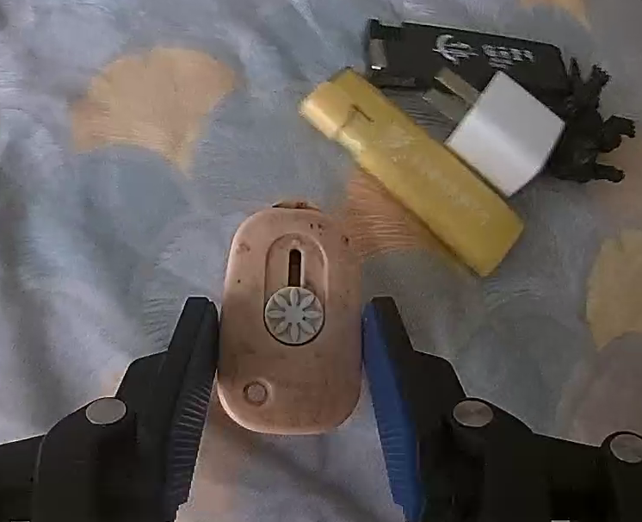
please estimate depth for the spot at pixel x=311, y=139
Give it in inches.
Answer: 6.5 inches from the camera.
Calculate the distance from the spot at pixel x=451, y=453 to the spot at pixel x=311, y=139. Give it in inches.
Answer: Close to 4.4 inches.
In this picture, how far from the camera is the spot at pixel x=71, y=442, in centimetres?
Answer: Its depth is about 7.3 centimetres.
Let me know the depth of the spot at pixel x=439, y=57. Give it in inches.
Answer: That's 6.7 inches.
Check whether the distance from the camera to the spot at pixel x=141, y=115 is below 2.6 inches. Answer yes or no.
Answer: no
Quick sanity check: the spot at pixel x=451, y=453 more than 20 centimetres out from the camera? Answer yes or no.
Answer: no
